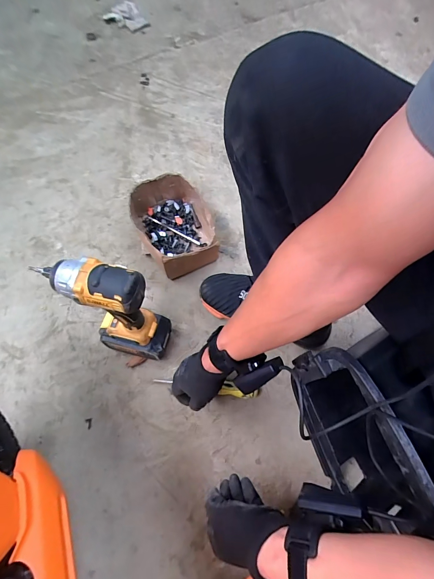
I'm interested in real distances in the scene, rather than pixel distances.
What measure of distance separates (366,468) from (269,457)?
0.161 m

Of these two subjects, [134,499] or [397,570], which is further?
[134,499]

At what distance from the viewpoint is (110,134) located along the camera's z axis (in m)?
0.850

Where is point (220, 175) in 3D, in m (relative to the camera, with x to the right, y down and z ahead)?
(0.010, -0.303, 0.789)

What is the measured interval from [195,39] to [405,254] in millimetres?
1187

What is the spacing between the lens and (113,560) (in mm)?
492

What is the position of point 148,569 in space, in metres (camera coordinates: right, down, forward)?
(-0.112, 0.458, 0.488)

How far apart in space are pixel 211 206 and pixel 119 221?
0.229m

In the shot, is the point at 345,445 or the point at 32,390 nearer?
the point at 345,445

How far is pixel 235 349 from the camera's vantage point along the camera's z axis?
367mm

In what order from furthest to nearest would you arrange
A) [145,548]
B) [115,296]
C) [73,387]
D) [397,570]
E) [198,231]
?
[198,231] > [73,387] > [145,548] > [115,296] > [397,570]

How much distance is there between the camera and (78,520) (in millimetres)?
518

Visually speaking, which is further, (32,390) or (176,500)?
(32,390)

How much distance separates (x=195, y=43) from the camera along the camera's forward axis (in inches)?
39.78

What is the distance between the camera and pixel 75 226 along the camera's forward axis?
0.736 meters

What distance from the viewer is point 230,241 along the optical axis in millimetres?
710

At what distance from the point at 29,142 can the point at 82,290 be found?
2.321 ft

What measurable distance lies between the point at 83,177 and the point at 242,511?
0.810 metres

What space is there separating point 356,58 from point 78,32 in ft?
3.993

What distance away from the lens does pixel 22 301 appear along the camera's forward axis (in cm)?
67.3

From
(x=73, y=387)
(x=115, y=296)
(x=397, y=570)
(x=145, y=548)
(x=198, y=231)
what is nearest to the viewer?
(x=397, y=570)

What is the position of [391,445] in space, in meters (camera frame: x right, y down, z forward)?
(0.210, 0.188, 0.358)

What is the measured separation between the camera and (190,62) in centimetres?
96.3
